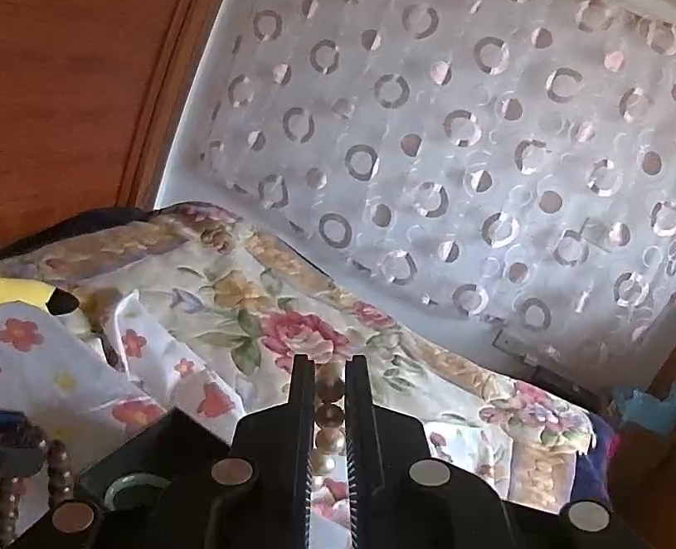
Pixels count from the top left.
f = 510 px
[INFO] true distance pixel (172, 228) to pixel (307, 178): 0.95 m
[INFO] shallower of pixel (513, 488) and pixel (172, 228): pixel (513, 488)
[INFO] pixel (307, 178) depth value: 2.21 m
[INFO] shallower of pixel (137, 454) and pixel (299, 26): pixel (137, 454)
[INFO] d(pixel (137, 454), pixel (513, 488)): 0.88 m
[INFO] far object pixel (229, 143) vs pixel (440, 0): pixel (229, 143)
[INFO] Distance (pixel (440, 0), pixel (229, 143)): 1.14 m
